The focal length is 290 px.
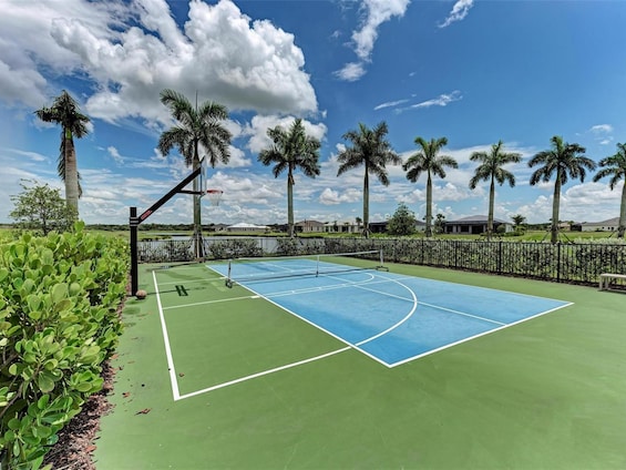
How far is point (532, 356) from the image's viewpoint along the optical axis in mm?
5191

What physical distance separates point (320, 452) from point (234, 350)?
3.14 meters

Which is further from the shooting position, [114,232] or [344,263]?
[344,263]

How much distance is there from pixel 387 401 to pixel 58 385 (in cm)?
362

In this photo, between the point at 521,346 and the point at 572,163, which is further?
the point at 572,163

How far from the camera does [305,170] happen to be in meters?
27.5

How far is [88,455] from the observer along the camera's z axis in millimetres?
2997

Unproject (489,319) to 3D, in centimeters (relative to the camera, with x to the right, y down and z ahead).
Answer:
(451, 217, 729)

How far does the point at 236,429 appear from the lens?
3405 mm

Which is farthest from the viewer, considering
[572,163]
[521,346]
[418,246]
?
[572,163]

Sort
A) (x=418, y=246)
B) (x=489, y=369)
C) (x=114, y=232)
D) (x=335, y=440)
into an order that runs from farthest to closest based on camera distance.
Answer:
(x=418, y=246)
(x=114, y=232)
(x=489, y=369)
(x=335, y=440)

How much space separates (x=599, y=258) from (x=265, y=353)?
1379 centimetres

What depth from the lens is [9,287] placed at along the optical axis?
2231mm

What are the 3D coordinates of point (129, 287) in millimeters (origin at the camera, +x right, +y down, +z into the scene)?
(-7786, 2245, 12432)

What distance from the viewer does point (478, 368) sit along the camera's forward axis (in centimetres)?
475

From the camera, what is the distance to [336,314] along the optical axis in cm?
801

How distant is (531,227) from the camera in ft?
228

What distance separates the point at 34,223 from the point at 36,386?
14.7 m

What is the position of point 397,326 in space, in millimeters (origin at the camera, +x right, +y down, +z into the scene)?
(2019, 2190, 6857)

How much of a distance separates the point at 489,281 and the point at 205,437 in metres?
13.2

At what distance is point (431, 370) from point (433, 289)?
6848mm

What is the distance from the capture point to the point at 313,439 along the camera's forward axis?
321 cm

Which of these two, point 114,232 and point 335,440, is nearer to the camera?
point 335,440
